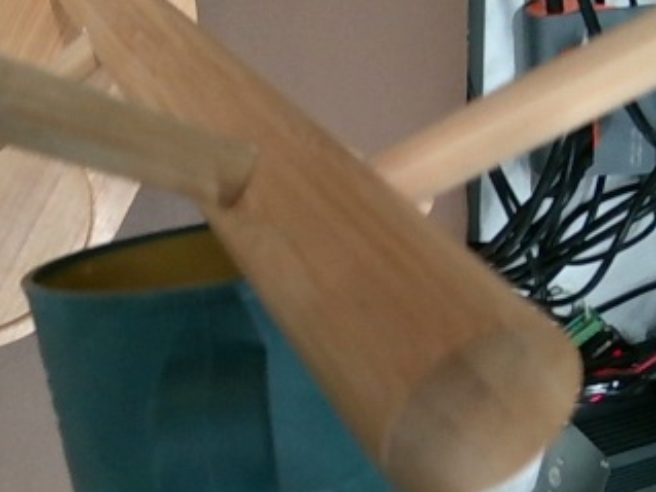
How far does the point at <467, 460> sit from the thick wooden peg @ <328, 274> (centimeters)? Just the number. 2.6
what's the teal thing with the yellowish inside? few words a mug or cup
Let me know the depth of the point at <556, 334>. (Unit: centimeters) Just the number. 8.2
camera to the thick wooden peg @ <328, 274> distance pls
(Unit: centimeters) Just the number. 9.3
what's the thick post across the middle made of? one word wood
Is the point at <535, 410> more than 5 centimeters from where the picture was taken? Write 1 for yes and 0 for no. 1
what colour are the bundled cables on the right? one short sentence The cables are black.
